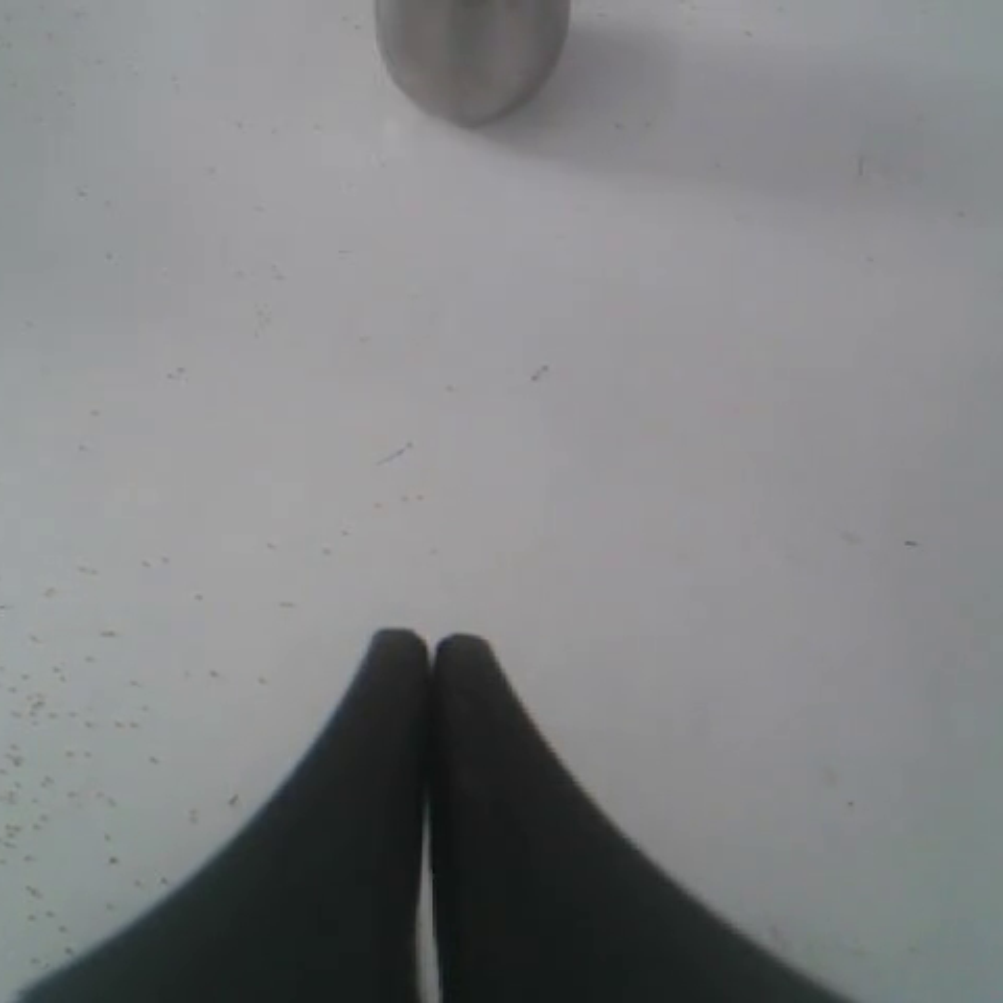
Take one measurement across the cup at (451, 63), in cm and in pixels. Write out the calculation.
True size ≈ 6.7 cm
Endpoints: (383, 63), (556, 63)
Size in pixels = 556 - 383 = 173 px
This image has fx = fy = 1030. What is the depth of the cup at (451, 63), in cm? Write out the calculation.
Distance from the camera = focal length · true size / size in pixels = 1030 · 6.7 / 173 = 39.9 cm
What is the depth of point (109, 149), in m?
0.410
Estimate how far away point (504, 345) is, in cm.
38.4
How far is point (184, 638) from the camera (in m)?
0.345
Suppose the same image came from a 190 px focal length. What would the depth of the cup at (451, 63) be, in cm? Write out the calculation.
Distance from the camera = focal length · true size / size in pixels = 190 · 6.7 / 173 = 7.4 cm
